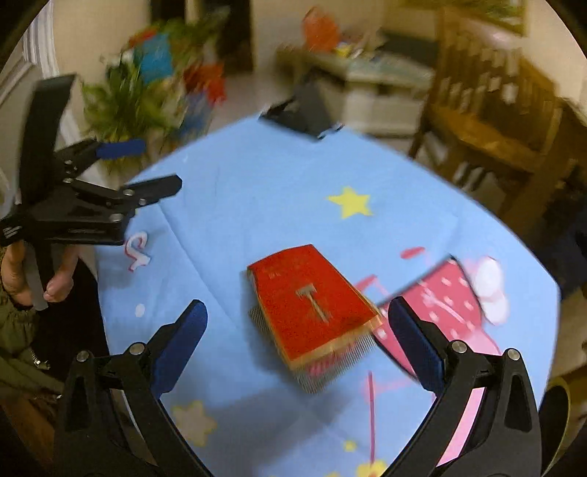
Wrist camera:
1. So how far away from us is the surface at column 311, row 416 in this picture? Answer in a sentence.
In this image, the depth of the surface at column 311, row 416 is roughly 11.3 centimeters.
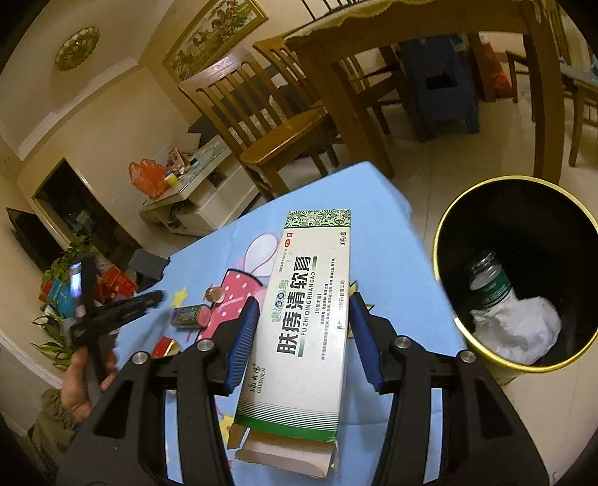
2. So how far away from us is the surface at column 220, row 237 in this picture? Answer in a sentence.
In this image, the depth of the surface at column 220, row 237 is roughly 40.5 centimeters.
